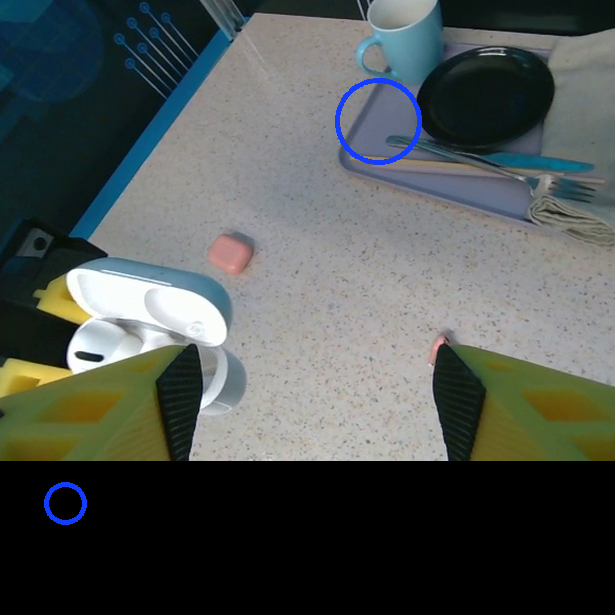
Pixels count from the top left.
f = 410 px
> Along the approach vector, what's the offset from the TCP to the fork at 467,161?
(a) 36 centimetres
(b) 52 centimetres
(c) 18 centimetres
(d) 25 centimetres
a
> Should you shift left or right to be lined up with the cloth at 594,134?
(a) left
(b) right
b
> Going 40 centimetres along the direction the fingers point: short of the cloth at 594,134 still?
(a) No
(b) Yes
a
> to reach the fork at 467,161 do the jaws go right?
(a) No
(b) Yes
b
